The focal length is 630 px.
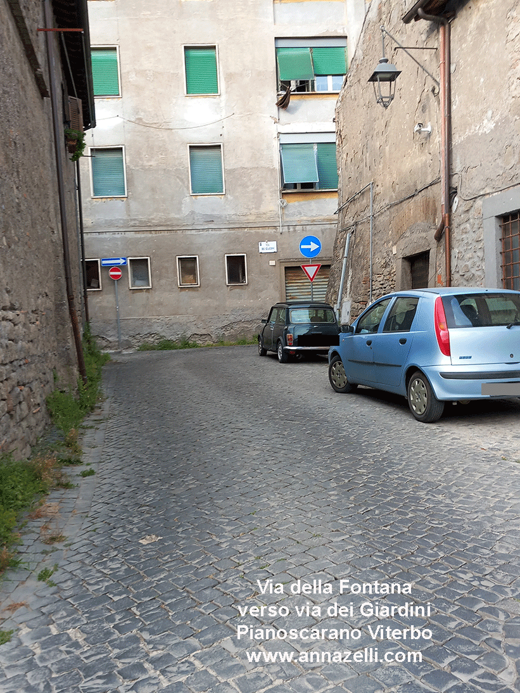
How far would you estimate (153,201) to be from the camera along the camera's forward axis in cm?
2343

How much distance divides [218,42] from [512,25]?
16462mm

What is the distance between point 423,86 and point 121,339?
558 inches

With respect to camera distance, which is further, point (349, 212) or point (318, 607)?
point (349, 212)

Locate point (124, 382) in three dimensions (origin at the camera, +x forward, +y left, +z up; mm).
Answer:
(12532, 2682, -724)

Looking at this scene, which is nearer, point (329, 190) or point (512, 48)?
point (512, 48)

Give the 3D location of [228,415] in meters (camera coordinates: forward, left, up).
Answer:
(8.30, 0.41, -0.91)

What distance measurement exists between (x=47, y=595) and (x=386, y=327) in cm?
601

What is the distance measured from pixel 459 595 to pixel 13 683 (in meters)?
2.06

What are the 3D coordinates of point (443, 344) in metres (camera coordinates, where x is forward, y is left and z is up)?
(6.96, -2.02, 0.02)

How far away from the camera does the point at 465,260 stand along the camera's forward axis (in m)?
11.2

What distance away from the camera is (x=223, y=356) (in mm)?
17562

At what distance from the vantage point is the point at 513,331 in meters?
6.88

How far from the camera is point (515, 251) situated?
9803mm

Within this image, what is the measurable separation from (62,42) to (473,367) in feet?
33.2

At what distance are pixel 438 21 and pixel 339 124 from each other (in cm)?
908

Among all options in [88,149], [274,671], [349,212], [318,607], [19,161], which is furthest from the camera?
[88,149]

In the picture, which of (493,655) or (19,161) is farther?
(19,161)

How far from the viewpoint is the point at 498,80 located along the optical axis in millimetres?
9917

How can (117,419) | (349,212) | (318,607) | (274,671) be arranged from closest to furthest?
(274,671)
(318,607)
(117,419)
(349,212)

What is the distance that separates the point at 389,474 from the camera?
522 centimetres

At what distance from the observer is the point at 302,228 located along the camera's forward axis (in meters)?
23.8

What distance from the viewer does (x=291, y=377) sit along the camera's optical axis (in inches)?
479
